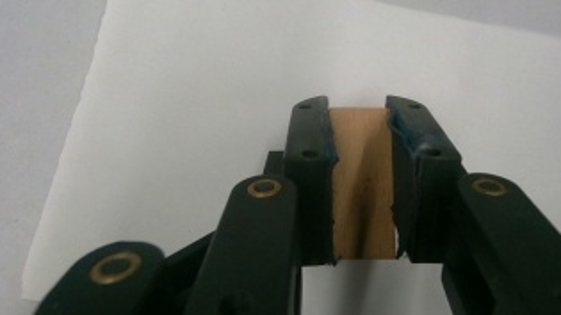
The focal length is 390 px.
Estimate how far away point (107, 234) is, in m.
0.107
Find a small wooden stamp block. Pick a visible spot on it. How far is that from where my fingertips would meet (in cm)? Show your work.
Where the fingertips would meet: at (353, 140), depth ≈ 10.8 cm
Small wooden stamp block: at (362, 184), depth ≈ 9.9 cm
Ahead = object depth − fingertip depth = 9.9 − 10.8 = -0.9 cm
Right of the fingertips ≈ 0.2 cm
Down from the fingertips ≈ 1.2 cm
Total distance = √(ahead² + right² + down²) = √((-0.9)² + 0.2² + 1.2²) = 1.5 cm
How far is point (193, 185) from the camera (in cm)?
11.0
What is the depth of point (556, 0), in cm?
12.6
